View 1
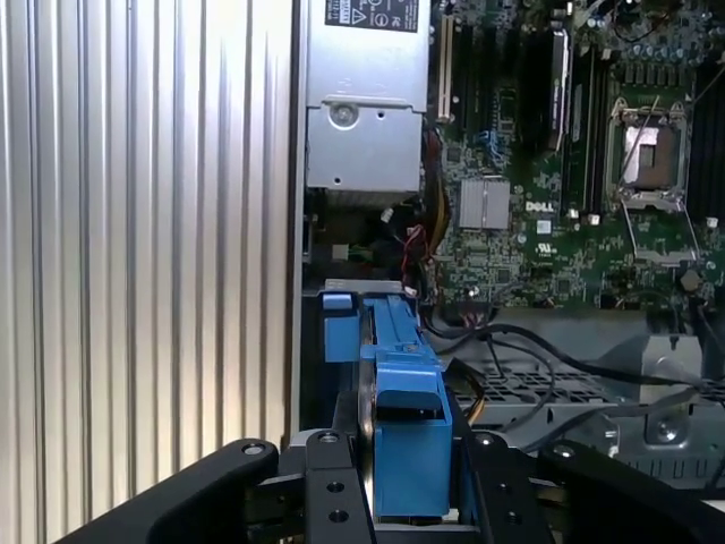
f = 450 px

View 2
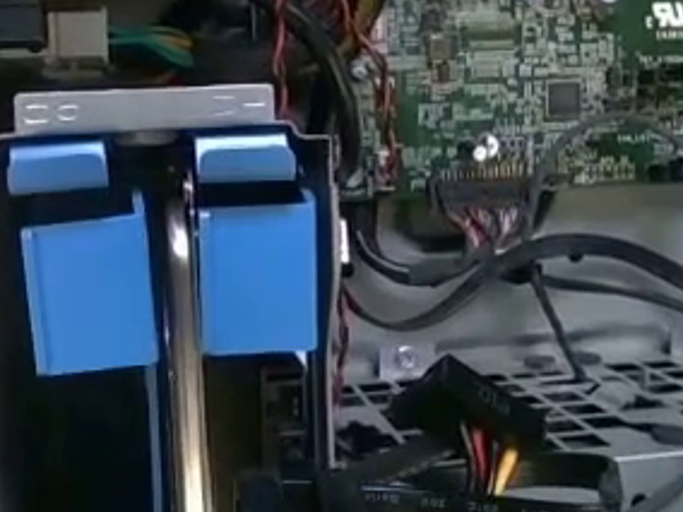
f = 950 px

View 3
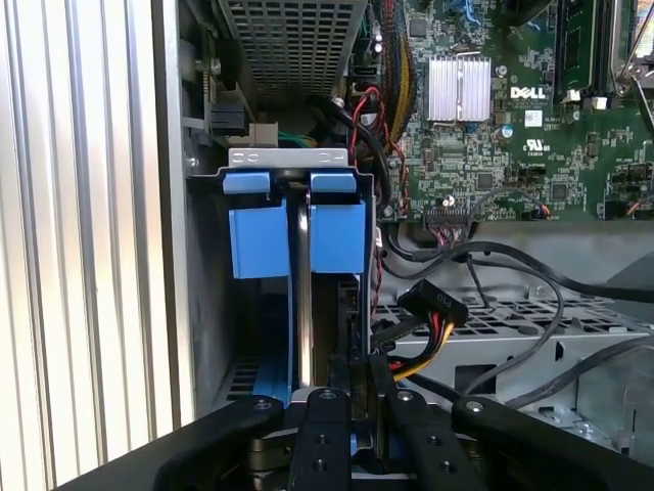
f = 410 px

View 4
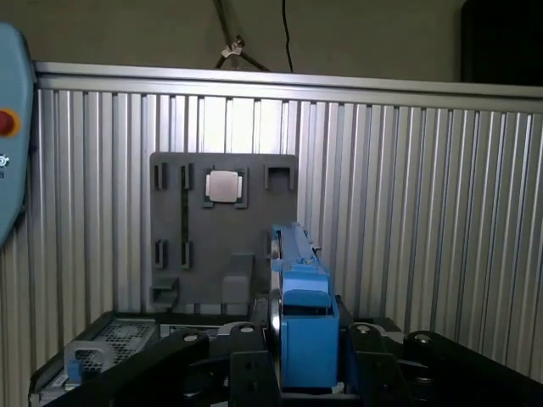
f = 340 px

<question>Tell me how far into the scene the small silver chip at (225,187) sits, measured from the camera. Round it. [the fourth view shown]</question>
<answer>The distance between the lens and the small silver chip at (225,187) is 46 cm.</answer>
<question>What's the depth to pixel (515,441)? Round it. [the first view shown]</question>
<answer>The distance from the camera to pixel (515,441) is 34 cm.</answer>
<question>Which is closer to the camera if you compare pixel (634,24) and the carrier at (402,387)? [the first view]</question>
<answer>For pixel (634,24) versus the carrier at (402,387), closer to the camera is the carrier at (402,387).</answer>
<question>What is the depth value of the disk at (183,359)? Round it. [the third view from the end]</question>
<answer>The image puts the disk at (183,359) at a depth of 17 cm.</answer>
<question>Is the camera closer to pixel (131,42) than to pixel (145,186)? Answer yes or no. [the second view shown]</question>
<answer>No</answer>
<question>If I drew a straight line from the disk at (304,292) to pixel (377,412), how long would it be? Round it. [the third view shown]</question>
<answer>A straight line from the disk at (304,292) to pixel (377,412) would be 6 cm long.</answer>
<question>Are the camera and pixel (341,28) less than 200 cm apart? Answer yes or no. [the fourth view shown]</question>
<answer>Yes</answer>
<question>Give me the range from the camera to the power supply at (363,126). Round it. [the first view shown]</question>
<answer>In camera coordinates, the power supply at (363,126) has a depth of 24 cm.</answer>
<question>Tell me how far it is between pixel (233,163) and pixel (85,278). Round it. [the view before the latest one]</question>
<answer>The direct distance between pixel (233,163) and pixel (85,278) works out to 22 cm.</answer>
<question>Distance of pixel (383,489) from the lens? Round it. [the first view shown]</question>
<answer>By my estimate, pixel (383,489) is 12 cm from the camera.</answer>
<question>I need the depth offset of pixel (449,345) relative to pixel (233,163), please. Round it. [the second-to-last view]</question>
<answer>The extra depth of pixel (449,345) over pixel (233,163) is 7 cm.</answer>
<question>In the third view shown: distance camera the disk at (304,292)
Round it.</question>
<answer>Seen from the camera, the disk at (304,292) lies at a depth of 16 cm.</answer>
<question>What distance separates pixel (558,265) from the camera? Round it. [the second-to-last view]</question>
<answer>The distance between the lens and pixel (558,265) is 32 cm.</answer>
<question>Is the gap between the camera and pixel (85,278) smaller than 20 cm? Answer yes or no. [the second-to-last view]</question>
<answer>No</answer>
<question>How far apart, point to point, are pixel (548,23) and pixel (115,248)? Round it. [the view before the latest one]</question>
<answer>The Euclidean distance from pixel (548,23) to pixel (115,248) measures 36 cm.</answer>
